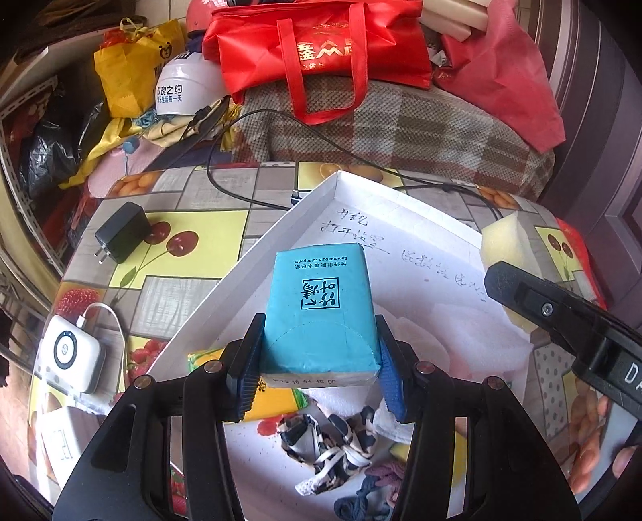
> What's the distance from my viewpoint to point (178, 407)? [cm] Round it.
6 cm.
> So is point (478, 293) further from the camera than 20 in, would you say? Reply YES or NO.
NO.
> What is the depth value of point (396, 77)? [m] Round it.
0.35 m.
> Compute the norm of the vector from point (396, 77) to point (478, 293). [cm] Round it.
39 cm.
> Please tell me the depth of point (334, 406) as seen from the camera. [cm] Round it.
13 cm.
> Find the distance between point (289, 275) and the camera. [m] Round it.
0.12 m.
